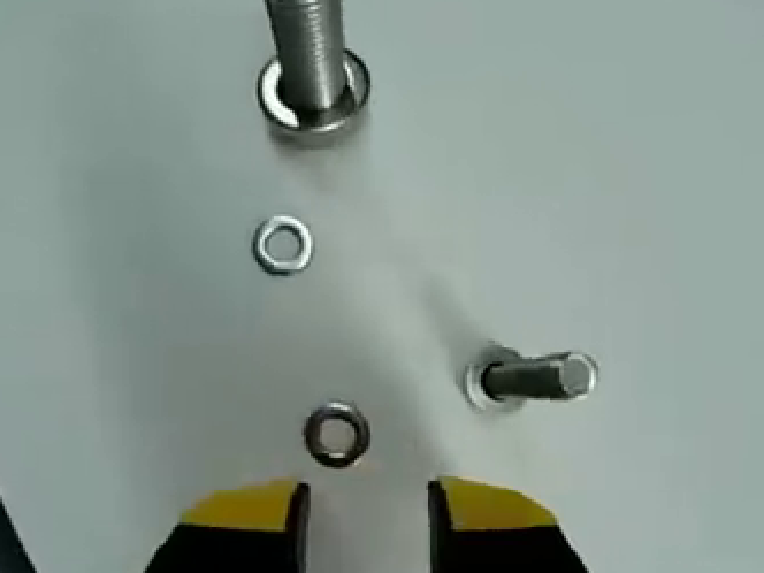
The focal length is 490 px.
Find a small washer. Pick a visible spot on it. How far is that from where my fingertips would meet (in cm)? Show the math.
Where the fingertips would meet: at (386, 467), depth ≈ 12.8 cm
Small washer: at (281, 224), depth ≈ 15.4 cm
Ahead = object depth - fingertip depth = 15.4 - 12.8 = 2.6 cm
Right of the fingertips ≈ -3.2 cm
Down from the fingertips ≈ -7.0 cm
Total distance = √(ahead² + right² + down²) = √(2.6² + (-3.2)² + (-7.0)²) = 8.1 cm
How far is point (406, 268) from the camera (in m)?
0.15
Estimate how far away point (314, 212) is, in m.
0.15
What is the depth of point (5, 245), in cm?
15.6
